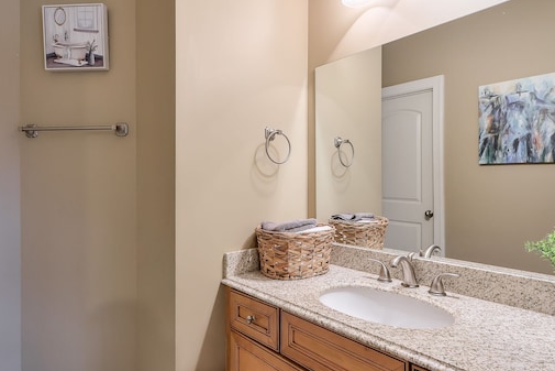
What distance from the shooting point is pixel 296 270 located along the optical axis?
4.93 feet

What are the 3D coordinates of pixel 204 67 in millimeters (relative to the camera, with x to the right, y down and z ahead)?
(-303, -492, 1514)

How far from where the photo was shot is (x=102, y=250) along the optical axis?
1907 millimetres

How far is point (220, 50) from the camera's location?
1559 mm

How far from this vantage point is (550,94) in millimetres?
1119

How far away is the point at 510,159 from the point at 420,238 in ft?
1.47

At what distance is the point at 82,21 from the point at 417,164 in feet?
5.76

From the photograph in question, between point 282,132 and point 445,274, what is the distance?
0.94 metres

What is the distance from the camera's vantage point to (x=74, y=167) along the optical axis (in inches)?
74.9

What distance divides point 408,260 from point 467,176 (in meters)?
0.38

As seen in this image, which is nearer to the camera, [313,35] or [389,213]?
[389,213]

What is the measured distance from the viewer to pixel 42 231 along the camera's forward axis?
6.28 ft

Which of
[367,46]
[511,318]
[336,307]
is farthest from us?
[367,46]

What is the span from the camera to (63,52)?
72.7 inches

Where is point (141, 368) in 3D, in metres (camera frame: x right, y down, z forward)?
(-0.69, 0.92, 1.85)

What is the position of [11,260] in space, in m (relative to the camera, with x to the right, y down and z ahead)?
(-1.39, 0.39, 1.90)

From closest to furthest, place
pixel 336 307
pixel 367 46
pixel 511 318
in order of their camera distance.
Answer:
pixel 511 318, pixel 336 307, pixel 367 46

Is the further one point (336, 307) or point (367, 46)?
point (367, 46)

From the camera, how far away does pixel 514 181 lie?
1.22m

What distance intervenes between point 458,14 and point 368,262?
1.03 m

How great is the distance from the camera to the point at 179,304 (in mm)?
1470

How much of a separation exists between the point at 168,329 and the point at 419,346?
1.05 m

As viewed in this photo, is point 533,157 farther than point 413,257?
No
